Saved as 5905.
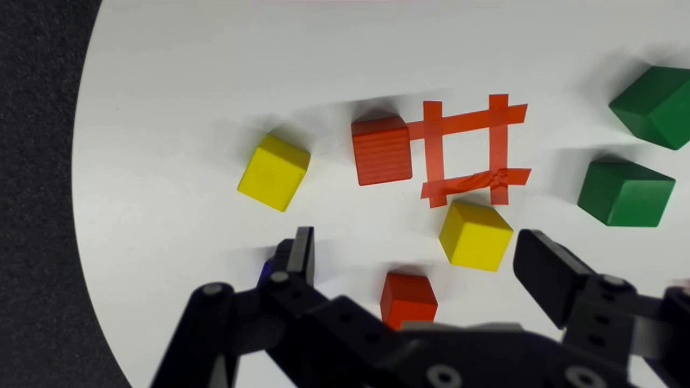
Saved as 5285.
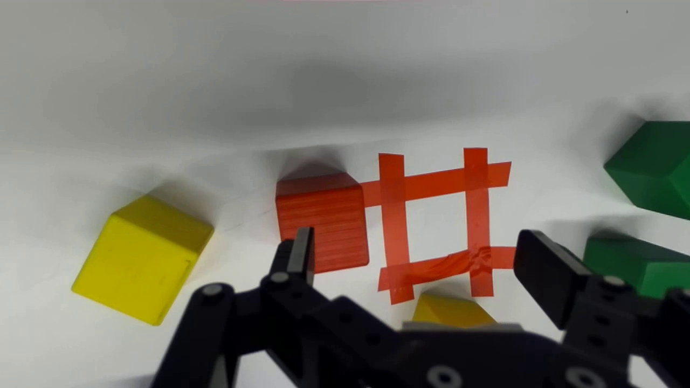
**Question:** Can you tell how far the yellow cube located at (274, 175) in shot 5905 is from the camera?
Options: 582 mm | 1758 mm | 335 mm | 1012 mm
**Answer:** 335 mm

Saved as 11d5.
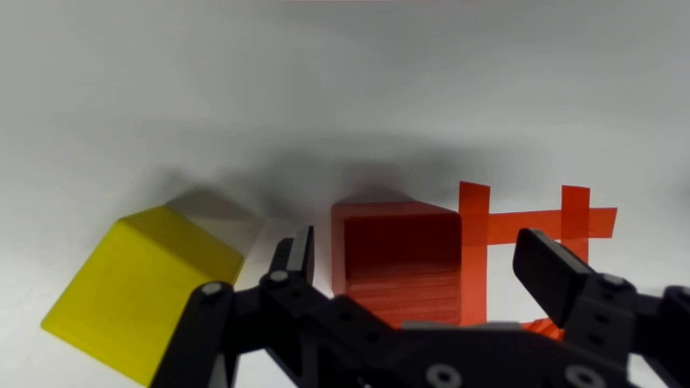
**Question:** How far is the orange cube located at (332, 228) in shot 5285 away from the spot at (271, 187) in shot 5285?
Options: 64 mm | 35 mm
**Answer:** 64 mm

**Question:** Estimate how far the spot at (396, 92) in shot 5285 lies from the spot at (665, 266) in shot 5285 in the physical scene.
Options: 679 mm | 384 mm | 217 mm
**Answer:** 217 mm

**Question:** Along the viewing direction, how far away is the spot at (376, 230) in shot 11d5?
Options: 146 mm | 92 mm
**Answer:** 146 mm

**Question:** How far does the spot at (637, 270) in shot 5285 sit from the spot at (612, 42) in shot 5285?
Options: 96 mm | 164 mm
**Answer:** 164 mm

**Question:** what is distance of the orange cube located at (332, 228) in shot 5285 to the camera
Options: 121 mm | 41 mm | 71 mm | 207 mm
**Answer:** 207 mm

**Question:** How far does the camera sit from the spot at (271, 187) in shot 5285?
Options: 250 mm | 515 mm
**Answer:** 250 mm

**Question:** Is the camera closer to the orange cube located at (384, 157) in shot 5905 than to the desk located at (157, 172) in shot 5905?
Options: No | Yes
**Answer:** Yes

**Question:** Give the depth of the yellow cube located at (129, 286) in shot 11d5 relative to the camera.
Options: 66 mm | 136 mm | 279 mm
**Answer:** 136 mm

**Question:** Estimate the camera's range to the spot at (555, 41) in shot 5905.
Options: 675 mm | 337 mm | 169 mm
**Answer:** 337 mm

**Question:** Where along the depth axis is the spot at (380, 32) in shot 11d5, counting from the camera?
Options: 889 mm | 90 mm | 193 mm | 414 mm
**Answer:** 193 mm

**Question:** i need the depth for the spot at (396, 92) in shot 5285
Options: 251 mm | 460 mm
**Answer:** 251 mm

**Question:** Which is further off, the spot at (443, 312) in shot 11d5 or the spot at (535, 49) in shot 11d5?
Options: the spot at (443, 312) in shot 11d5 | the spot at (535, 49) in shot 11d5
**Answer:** the spot at (535, 49) in shot 11d5

